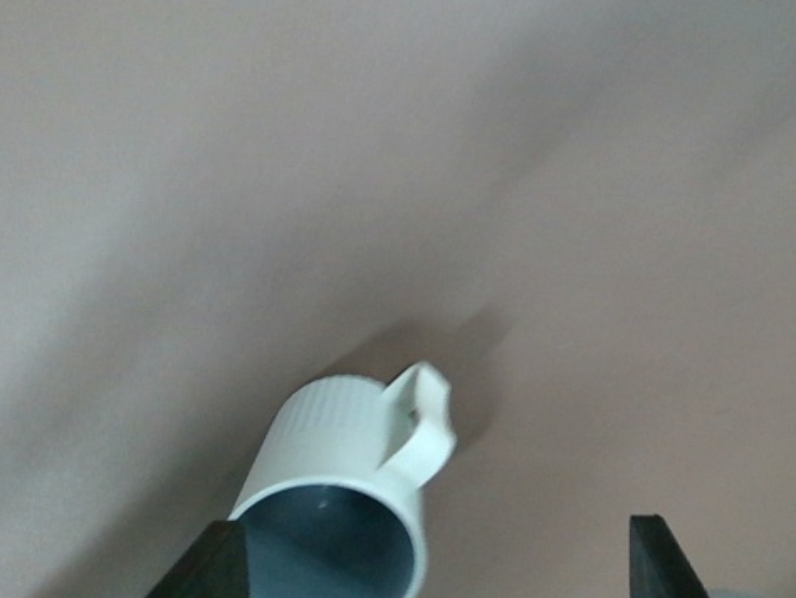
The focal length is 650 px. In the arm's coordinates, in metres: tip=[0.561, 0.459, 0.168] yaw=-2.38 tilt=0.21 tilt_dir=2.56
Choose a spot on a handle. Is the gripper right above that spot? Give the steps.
Handle: pixel (420, 419)
Spot straight below the gripper: (440, 299)
Offset right in the picture: about -0.009 m
Offset up in the picture: about -0.025 m
Picture right, in the arm's axes = (cos(yaw), sin(yaw)) = (cos(-2.38), sin(-2.38)) = (-0.724, -0.690)
Picture up, in the arm's axes = (-sin(yaw), cos(yaw)) = (0.690, -0.724)
Move = offset right * picture right + offset up * picture up = -0.009 * (-0.724, -0.690) + (-0.025) * (0.690, -0.724) = (-0.011, 0.024) m
Target = tip + move = (0.561, 0.459) + (-0.011, 0.024) = (0.550, 0.483) m
Distance to move = sqrt((-0.011)^2 + 0.024^2) = 0.026 m
Lined up (within 0.02 m)? 0.026 >= 0.02, so no
